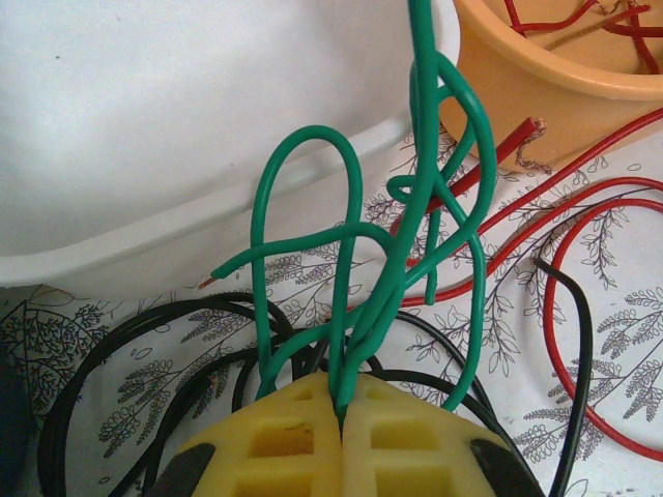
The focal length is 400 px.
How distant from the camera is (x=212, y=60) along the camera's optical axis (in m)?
0.188

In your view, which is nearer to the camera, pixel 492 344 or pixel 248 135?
pixel 492 344

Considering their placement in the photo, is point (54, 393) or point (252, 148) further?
point (252, 148)

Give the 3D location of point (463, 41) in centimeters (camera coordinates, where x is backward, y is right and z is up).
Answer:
(-13.9, 4.4, 7.2)

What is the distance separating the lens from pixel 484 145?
78mm

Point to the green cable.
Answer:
[414,207]

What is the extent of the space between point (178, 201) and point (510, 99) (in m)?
0.128

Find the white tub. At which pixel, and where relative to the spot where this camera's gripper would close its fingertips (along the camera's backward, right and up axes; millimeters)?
[155, 135], offset (-78, -79, 83)

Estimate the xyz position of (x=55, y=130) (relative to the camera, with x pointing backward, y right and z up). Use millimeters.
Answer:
(-170, -119, 50)

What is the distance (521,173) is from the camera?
6.82 inches

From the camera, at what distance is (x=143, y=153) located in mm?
168

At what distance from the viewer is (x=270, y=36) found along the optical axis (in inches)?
7.67

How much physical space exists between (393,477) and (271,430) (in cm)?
2.4

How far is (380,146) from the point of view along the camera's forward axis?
104mm

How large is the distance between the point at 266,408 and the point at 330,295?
0.253ft

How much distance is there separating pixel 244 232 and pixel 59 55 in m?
0.145

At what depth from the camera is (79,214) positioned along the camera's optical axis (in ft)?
0.506

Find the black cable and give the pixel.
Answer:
(104, 352)

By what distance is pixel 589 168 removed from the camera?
17.5 centimetres

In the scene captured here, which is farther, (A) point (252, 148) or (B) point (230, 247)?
(A) point (252, 148)
